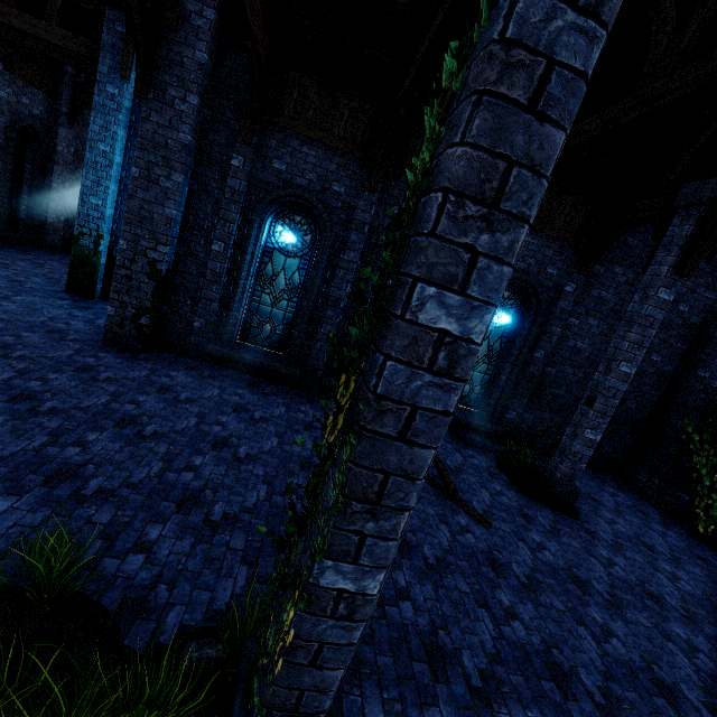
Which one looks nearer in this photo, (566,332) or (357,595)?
(357,595)

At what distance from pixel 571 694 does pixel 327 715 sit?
3023 mm

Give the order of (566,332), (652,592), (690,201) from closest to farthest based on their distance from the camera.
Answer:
1. (652,592)
2. (690,201)
3. (566,332)

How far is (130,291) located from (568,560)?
10.4m

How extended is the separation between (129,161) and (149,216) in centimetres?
436

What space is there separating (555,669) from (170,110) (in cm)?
1105

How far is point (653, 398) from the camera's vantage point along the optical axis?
36.1 ft

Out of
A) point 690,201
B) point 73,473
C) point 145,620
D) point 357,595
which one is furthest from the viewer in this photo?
point 690,201

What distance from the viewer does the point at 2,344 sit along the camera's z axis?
6.84 meters

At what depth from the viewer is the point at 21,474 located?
4.18m

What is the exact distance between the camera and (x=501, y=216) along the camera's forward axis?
5.26ft

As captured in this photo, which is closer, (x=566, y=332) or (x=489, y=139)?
(x=489, y=139)

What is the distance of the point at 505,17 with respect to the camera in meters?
1.44

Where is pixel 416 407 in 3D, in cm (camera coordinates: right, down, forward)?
(29, 25, 181)

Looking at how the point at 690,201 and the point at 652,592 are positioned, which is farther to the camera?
the point at 690,201

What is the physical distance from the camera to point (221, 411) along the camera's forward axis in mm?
7137

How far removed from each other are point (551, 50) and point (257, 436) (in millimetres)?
6475

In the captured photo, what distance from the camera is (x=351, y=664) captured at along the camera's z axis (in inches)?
132

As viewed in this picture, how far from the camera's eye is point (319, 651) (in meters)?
2.17

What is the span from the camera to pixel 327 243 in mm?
8578

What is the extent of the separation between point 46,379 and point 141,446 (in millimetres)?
2520

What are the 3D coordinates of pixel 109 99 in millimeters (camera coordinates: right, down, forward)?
(-6850, -7127, 9852)

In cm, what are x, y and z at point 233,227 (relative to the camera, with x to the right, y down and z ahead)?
(-295, -309, 848)
